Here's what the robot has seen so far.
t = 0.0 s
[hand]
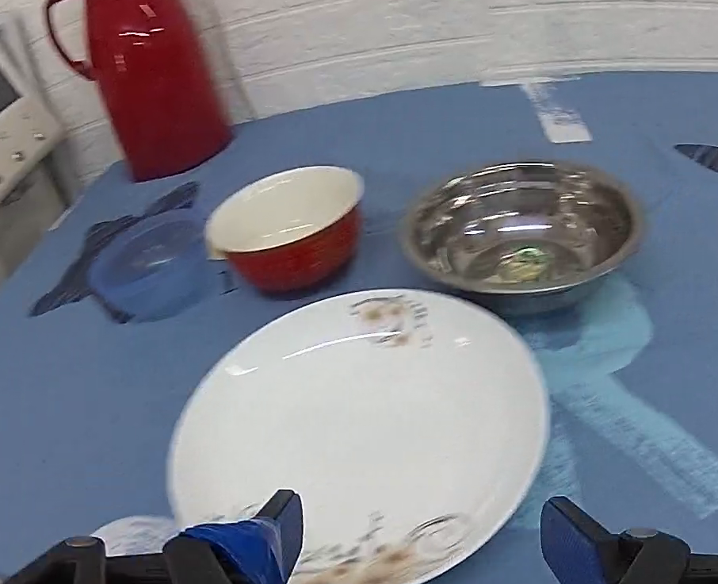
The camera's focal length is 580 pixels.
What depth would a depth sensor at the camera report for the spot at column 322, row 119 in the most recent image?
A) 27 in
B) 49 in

A

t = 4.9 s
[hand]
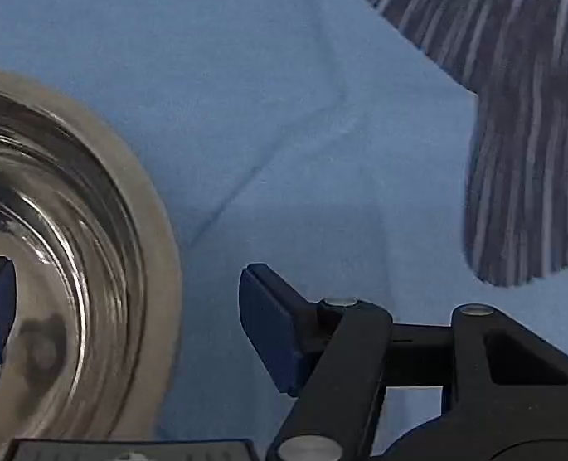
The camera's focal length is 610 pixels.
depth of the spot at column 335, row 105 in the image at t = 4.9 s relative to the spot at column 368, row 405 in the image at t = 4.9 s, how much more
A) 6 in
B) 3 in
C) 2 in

A

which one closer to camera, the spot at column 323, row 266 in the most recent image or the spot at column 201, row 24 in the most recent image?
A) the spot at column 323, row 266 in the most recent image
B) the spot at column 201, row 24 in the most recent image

A

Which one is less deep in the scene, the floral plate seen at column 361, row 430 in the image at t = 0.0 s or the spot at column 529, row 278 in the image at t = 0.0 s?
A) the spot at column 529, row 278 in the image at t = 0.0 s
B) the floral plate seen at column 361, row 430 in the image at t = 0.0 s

B

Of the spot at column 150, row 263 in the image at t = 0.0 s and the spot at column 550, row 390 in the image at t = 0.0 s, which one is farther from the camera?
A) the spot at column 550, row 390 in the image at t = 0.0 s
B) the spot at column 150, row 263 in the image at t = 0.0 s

B

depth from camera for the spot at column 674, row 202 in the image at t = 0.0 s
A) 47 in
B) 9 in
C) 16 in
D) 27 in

C

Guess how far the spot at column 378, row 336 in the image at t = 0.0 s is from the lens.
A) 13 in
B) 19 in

A

